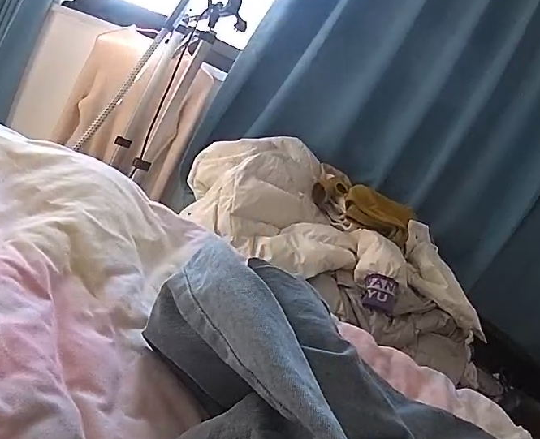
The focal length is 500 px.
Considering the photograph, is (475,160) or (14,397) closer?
(14,397)

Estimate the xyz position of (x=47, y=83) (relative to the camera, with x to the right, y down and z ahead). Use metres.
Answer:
(-0.719, -0.502, 1.551)

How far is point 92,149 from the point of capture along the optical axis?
4.712ft

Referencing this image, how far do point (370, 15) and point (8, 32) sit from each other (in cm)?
113.7

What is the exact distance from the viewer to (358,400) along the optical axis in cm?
37.4

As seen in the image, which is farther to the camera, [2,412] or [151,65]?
[151,65]

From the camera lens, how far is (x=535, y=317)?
69.78 inches

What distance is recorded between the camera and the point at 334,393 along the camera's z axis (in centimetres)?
36.4

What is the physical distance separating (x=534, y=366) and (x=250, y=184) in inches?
55.34

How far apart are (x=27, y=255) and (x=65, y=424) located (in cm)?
17.0

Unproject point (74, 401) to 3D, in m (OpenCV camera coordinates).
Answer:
(-0.129, 0.118, 0.294)

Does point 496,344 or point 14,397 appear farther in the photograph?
point 496,344

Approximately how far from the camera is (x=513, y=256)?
1.69 meters

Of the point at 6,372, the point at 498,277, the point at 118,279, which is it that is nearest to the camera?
the point at 6,372

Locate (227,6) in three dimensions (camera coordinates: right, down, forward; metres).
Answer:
(-0.080, -0.546, 1.187)

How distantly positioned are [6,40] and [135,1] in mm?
464

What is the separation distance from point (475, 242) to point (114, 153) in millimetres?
1228

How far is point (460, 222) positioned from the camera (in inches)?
65.65

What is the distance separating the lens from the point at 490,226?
65.39 inches

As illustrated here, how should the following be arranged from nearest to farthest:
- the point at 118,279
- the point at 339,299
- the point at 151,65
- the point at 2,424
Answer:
the point at 2,424 → the point at 118,279 → the point at 339,299 → the point at 151,65

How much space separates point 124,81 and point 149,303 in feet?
3.25

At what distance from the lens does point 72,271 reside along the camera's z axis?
412mm

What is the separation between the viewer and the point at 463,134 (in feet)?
5.16
